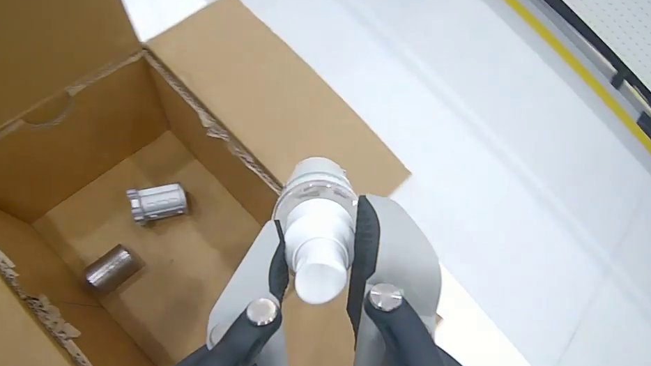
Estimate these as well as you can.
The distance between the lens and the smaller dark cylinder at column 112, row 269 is 38.9 cm.
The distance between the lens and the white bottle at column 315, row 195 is 12.3 cm.
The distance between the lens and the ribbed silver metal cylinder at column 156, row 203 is 41.4 cm.
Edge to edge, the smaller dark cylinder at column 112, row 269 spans 4.0 cm.
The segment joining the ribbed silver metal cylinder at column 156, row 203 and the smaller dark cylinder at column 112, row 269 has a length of 8.9 cm.
